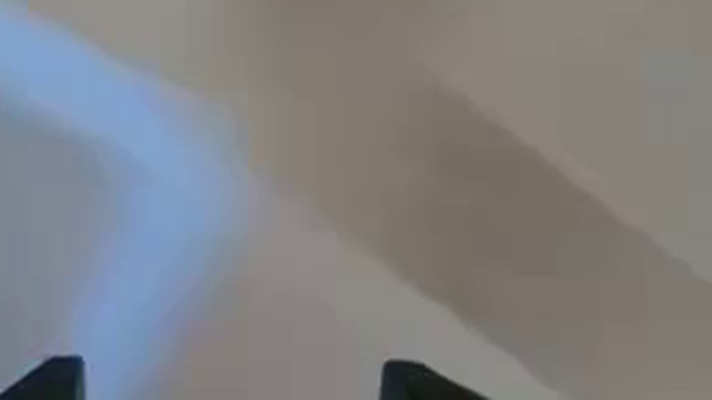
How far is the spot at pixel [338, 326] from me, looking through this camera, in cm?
About 23.4 cm
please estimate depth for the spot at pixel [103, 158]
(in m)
About 0.218 m
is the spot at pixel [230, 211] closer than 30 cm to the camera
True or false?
True
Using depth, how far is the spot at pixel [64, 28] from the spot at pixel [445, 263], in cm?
About 11.5 cm
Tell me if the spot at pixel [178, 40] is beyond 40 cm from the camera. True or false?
False
